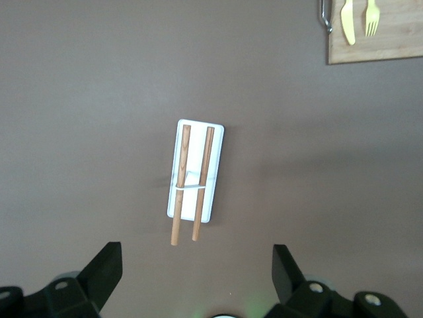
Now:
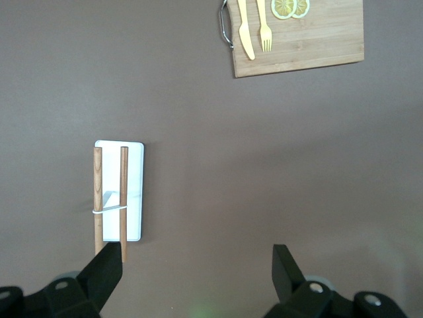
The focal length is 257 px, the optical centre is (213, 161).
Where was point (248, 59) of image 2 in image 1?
[346, 44]
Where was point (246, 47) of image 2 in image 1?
[347, 30]
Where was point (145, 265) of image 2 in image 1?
[210, 247]
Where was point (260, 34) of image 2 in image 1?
[366, 15]
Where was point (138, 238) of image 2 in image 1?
[207, 220]
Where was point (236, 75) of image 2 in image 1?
[330, 61]
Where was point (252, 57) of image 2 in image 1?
[352, 42]
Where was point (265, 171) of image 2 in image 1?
[347, 168]
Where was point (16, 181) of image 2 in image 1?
[105, 151]
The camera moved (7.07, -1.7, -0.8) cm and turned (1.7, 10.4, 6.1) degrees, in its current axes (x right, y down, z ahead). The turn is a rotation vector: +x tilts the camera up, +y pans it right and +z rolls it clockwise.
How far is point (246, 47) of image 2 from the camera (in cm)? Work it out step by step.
Same point in image 1: (347, 30)
Lens distortion: small
Without the rotation = (347, 30) rotated by (-1.7, -10.4, -6.1) degrees = (278, 38)
Disparity in x = 278 - 246 = 32 px
Pixels from centre = 278 - 213 = 65 px
Depth = (focal length * move right - pixels from centre * move ahead) / disparity = (257 * 7.07 - 65 * (-0.8)) / 32 = (1816.99 - (-52)) / 32 = 1868.99 / 32 = 58.4 cm
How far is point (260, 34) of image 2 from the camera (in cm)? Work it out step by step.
Same point in image 1: (366, 15)
Lens distortion: small
Without the rotation = (366, 15) rotated by (-1.7, -10.4, -6.1) degrees = (293, 24)
Disparity in x = 293 - 260 = 33 px
Pixels from centre = 293 - 213 = 80 px
Depth = (focal length * move right - pixels from centre * move ahead) / disparity = (257 * 7.07 - 80 * (-0.8)) / 33 = (1816.99 - (-64)) / 33 = 1880.99 / 33 = 57.0 cm
